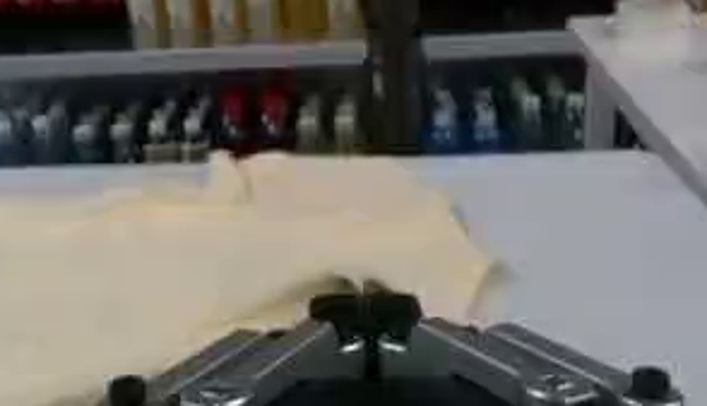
[request] How much farther off is pixel x=390, y=128 than pixel x=422, y=255?
[reply] 86 centimeters.
[request] Tell me the distance between pixel x=390, y=128 and pixel x=580, y=10.
[reply] 41 centimeters.
[request] Which lies at the greater depth: pixel x=580, y=10 or pixel x=672, y=15?
[reply] Pixel x=580, y=10.
[request] How far does the camera sit from pixel x=547, y=114?
[reply] 150 centimeters.
[request] Compute the depth of pixel x=66, y=395 in camera coordinates.
[reply] 42 centimeters.
